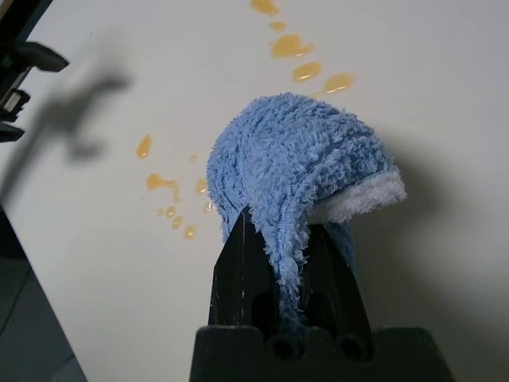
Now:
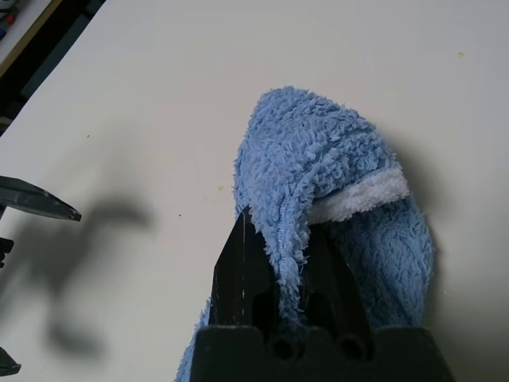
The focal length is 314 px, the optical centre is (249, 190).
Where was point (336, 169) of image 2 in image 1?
moved
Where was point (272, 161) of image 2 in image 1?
moved
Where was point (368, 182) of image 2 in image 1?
moved
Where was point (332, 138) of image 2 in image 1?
moved
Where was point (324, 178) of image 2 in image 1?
moved
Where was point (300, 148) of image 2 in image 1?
moved
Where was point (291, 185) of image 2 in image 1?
moved
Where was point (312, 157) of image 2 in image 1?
moved
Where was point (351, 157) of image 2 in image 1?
moved
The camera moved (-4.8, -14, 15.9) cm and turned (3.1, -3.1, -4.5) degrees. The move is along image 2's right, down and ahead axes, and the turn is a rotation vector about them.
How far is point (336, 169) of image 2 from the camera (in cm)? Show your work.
Match in image 1: it moved, so can't triangulate
Estimated depth ≈ 9.2 cm
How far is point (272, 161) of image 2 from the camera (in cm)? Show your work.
Match in image 1: it moved, so can't triangulate
Estimated depth ≈ 9.6 cm
